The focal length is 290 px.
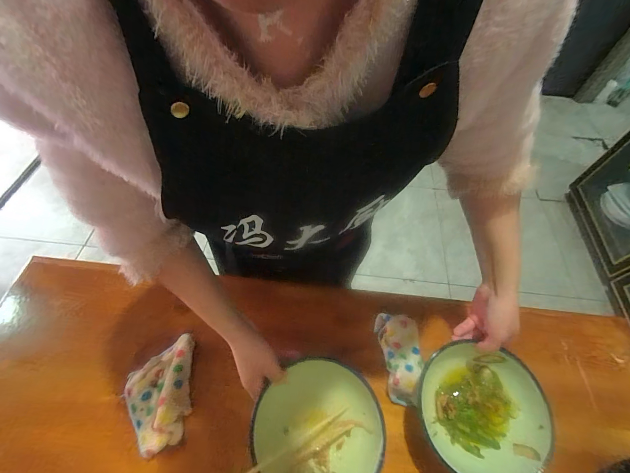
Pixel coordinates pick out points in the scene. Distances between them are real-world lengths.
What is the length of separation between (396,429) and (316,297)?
23.6 centimetres

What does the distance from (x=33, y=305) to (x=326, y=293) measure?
1.850 ft

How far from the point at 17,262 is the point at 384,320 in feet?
5.674

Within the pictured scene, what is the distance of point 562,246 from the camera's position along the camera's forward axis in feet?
4.937

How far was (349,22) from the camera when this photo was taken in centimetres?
15.9

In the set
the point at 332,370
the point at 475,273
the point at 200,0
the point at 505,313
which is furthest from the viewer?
the point at 475,273

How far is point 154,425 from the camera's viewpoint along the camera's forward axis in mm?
419

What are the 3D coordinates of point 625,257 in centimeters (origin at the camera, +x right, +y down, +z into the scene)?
(133.4, 9.0, 125.0)

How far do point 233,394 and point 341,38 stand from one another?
21.04 inches

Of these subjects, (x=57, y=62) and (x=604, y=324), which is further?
(x=604, y=324)

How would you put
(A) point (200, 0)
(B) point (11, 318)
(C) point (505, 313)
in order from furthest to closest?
1. (B) point (11, 318)
2. (C) point (505, 313)
3. (A) point (200, 0)

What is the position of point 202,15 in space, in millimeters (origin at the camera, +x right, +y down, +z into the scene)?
(-59, -116, 152)

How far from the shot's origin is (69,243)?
1.527 metres

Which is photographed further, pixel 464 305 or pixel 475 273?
pixel 475 273

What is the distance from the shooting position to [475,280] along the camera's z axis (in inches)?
49.78

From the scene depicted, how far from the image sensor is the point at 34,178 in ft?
5.174

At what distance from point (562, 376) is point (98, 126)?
0.766 m

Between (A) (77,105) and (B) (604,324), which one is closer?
(A) (77,105)

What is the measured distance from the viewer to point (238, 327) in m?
0.393

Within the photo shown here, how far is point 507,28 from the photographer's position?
0.601 feet

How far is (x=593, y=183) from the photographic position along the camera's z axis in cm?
148.3

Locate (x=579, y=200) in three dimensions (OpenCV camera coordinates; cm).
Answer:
(137.9, -18.5, 151.5)

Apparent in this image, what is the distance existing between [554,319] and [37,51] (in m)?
0.840
